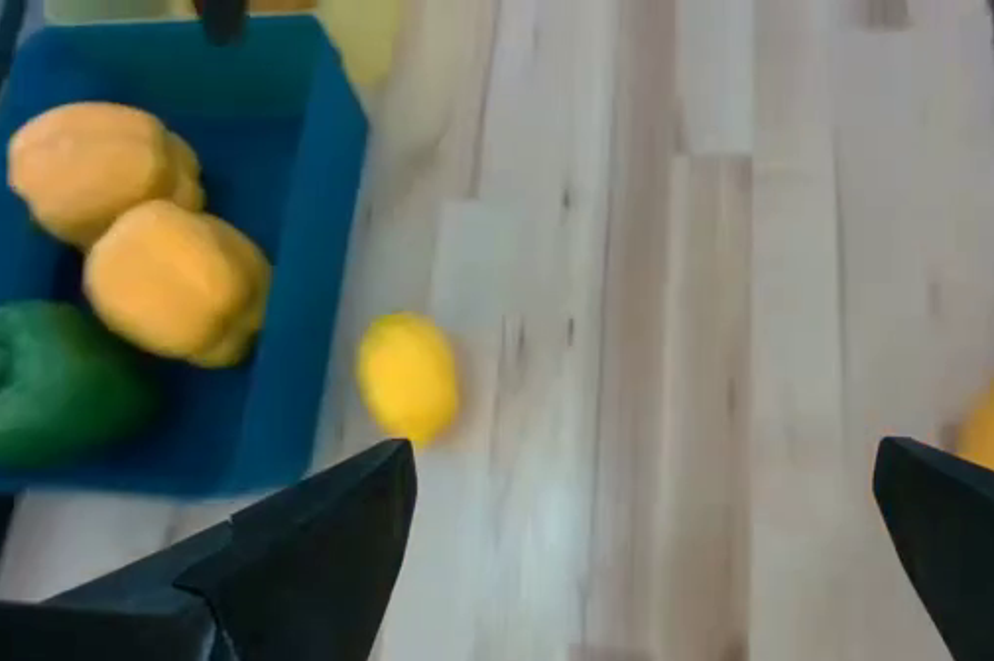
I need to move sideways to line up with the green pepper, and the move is 255 mm left.
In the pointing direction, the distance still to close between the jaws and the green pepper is 169 mm.
